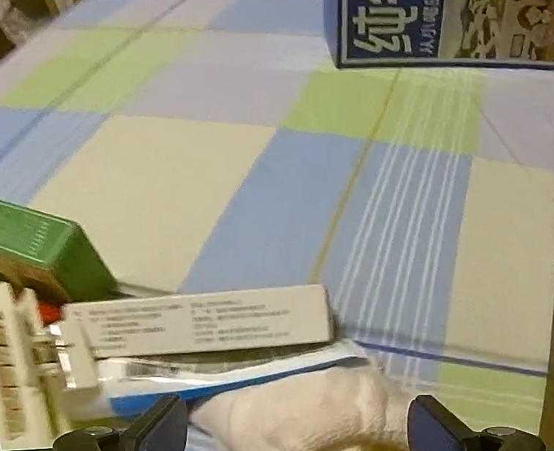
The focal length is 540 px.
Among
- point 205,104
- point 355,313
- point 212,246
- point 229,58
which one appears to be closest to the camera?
point 355,313

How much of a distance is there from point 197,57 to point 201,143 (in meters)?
0.148

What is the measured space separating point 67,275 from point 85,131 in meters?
0.202

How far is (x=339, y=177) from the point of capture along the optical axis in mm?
368

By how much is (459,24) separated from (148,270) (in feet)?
1.114

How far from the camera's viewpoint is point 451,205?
0.343 m

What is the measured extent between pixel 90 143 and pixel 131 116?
44mm

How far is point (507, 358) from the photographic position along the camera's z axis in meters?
0.257

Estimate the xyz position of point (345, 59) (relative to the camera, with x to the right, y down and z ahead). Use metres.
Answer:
(0.060, -0.149, 0.473)

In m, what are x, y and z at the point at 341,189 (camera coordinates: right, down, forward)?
(0.043, -0.024, 0.359)

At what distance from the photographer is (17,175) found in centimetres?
39.8

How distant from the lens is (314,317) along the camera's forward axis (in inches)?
9.74

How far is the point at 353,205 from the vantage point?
34.7 cm

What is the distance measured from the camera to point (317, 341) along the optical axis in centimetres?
24.7

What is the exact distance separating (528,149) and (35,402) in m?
0.367

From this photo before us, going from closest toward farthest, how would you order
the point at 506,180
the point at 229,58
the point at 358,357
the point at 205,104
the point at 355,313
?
the point at 358,357
the point at 355,313
the point at 506,180
the point at 205,104
the point at 229,58

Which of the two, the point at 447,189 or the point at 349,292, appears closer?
the point at 349,292

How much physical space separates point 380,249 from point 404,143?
11.1cm

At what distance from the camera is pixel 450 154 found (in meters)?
0.382

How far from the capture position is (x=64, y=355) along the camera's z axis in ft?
0.756

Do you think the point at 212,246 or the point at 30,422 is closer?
the point at 30,422

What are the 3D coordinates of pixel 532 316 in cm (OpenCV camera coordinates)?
(14.0, 4.8, 27.5)

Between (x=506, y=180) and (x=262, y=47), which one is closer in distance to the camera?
(x=506, y=180)
